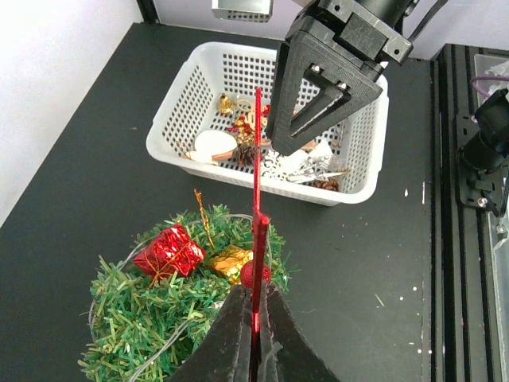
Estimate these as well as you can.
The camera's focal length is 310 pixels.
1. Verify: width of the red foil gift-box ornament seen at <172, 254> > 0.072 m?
nope
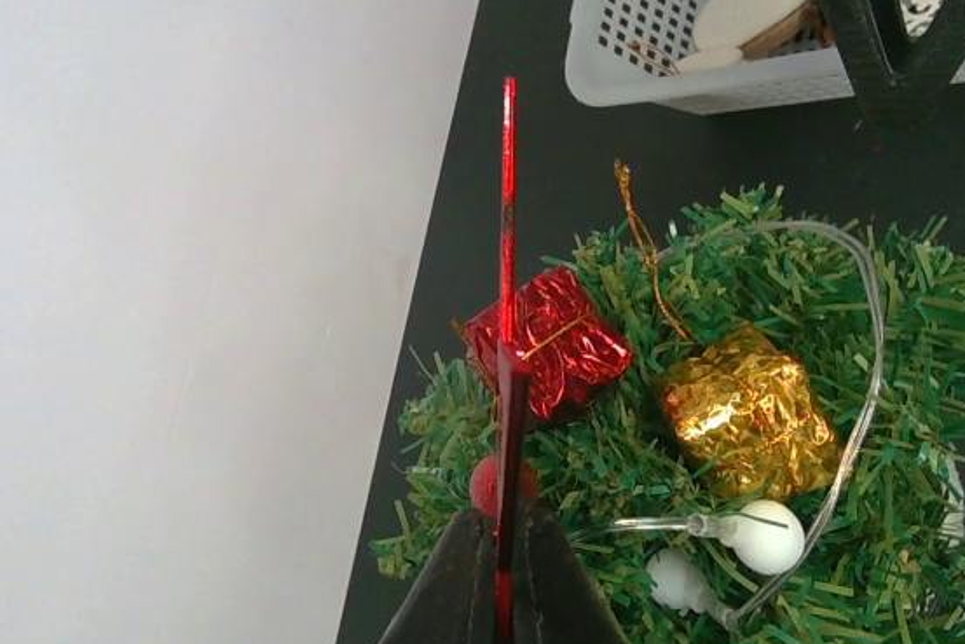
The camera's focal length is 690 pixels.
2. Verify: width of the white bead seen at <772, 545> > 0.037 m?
nope
